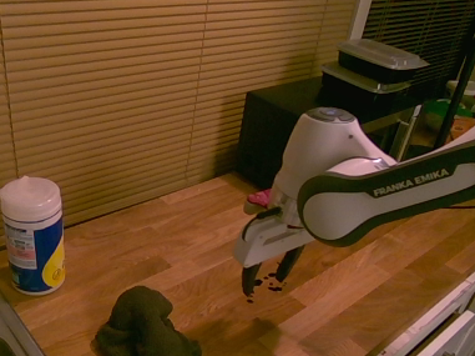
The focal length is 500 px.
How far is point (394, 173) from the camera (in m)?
0.567
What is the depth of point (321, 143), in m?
0.686
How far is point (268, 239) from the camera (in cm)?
78.5
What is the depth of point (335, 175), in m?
0.627
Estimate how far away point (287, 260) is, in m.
0.900
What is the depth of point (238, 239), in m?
0.781
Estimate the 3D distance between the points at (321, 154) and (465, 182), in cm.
20.2
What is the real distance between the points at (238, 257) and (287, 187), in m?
0.134
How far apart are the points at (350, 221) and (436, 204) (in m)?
0.095
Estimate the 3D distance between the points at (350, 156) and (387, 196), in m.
0.128
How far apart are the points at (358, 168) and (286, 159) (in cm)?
11.6
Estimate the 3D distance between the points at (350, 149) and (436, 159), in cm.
15.4
